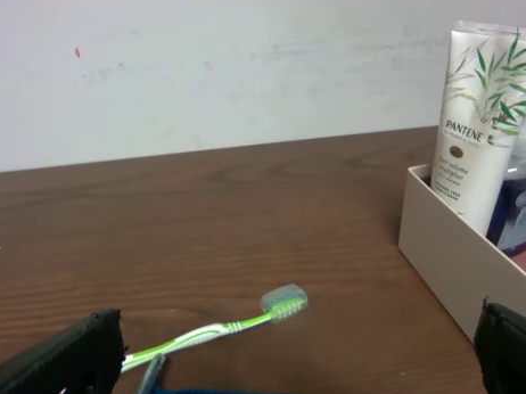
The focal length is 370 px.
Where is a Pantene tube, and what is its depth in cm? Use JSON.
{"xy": [498, 52], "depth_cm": 23.8}
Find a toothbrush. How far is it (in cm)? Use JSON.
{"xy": [285, 301], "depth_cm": 31.8}
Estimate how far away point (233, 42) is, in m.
0.54
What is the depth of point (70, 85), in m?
0.54
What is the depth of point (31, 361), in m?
0.07
